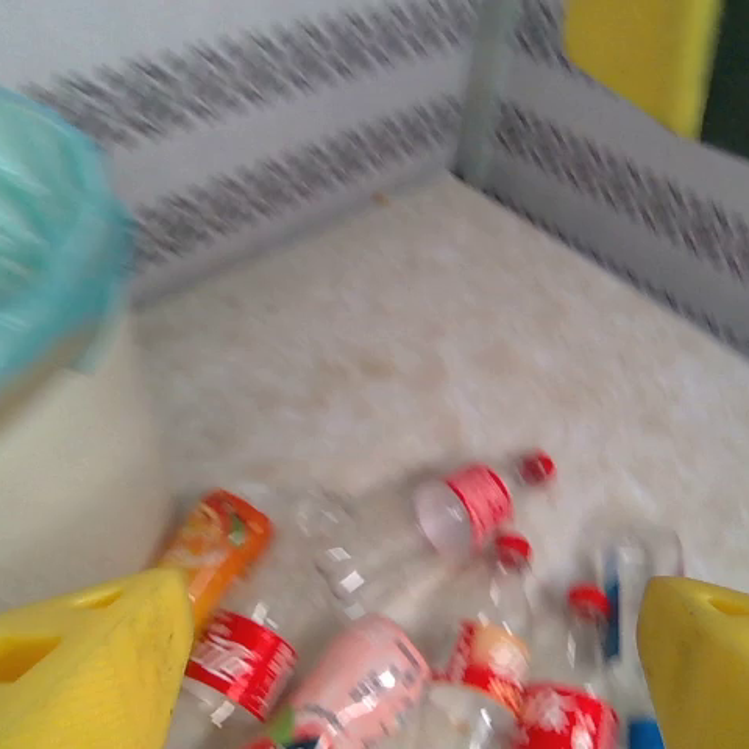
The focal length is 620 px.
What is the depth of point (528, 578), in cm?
49.7
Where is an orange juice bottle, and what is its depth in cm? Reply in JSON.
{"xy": [223, 534], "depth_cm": 43.5}
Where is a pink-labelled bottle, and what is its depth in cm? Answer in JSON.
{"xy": [476, 690], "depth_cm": 38.1}
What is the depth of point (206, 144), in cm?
61.6
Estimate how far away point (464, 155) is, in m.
0.912
